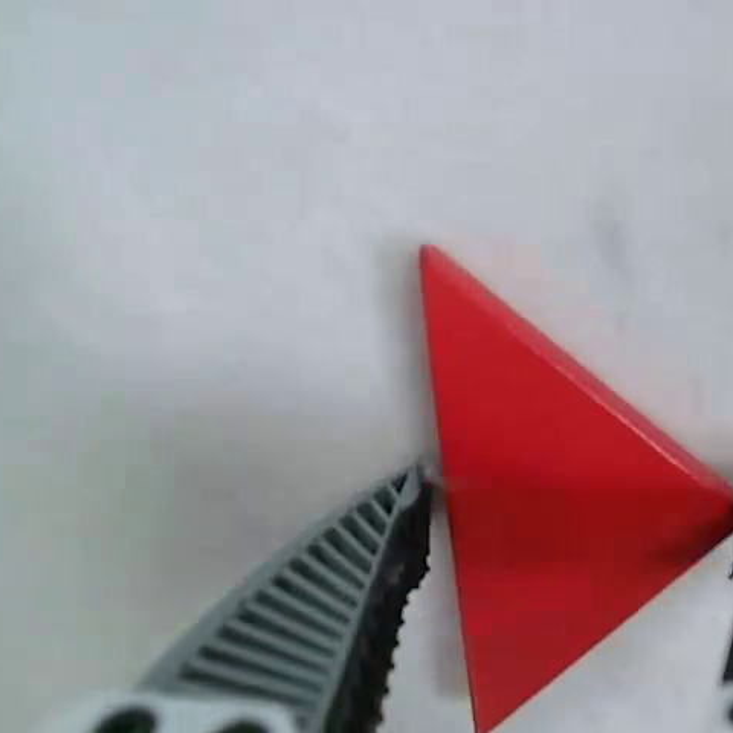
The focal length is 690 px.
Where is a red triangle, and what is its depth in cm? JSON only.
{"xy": [581, 510], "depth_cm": 12.1}
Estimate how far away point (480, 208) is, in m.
0.11
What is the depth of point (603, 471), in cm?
11.8
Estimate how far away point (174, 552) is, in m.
0.13
